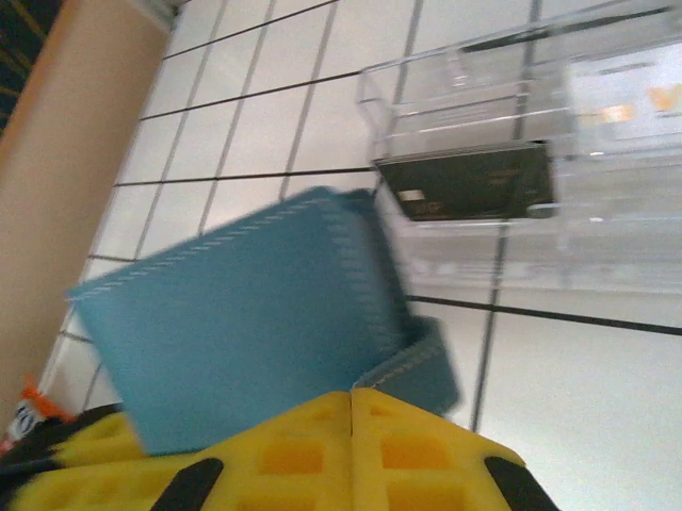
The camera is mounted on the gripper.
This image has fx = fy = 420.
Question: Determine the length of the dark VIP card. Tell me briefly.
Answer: 87mm.

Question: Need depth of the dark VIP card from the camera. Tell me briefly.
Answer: 217mm.

